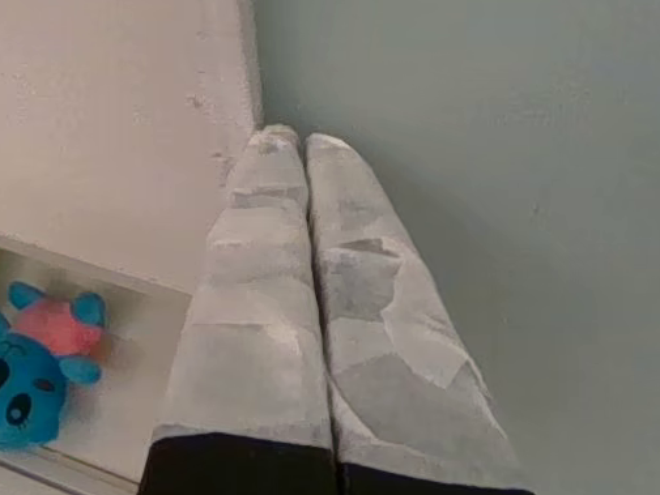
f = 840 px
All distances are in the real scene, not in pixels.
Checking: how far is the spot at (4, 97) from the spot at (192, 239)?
Approx. 16.3 centimetres
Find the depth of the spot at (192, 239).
Approx. 46.0 centimetres
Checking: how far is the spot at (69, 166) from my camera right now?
Approx. 47.9 centimetres
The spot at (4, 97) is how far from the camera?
Approx. 50.2 centimetres
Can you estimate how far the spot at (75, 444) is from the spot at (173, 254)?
Approx. 49.3 centimetres
